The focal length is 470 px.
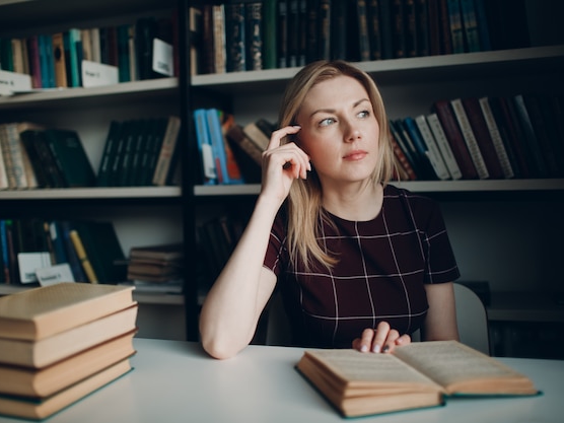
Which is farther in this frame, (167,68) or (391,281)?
(167,68)

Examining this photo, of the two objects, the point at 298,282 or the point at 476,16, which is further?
the point at 476,16

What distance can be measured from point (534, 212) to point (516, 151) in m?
0.37

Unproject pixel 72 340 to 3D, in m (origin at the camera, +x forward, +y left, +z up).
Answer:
(0.70, 0.31, -0.19)

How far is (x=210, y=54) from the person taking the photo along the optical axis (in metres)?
1.73

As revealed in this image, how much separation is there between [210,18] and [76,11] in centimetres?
79

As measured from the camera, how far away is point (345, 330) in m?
1.22

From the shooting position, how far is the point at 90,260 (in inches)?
78.2

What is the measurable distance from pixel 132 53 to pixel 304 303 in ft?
4.28

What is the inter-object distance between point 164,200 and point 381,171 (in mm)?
874

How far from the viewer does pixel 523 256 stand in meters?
1.77

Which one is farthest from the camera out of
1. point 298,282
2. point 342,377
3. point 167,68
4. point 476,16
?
point 167,68

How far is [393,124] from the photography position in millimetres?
1592

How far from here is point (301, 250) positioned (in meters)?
1.25

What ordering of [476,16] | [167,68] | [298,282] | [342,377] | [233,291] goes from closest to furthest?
[342,377]
[233,291]
[298,282]
[476,16]
[167,68]

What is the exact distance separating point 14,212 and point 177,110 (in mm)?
997

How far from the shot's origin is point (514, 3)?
145cm

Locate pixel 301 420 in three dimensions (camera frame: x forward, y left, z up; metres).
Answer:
(0.65, -0.03, -0.29)

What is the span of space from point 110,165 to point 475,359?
165 cm

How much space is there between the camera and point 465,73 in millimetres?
1668

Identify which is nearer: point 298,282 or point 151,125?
point 298,282

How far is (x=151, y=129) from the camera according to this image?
1.91 metres

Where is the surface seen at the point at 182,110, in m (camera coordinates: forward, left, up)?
(1.76, 0.37, 0.38)
